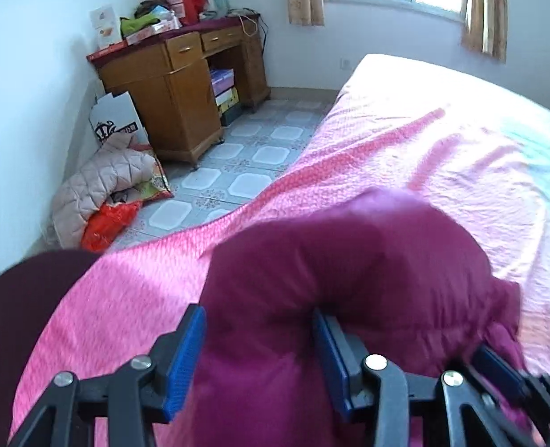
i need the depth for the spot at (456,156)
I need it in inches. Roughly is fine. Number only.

13

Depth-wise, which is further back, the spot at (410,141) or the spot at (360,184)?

spot at (410,141)

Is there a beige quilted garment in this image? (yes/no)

yes

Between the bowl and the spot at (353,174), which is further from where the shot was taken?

not found

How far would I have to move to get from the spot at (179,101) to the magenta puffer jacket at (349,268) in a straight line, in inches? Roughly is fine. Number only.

52

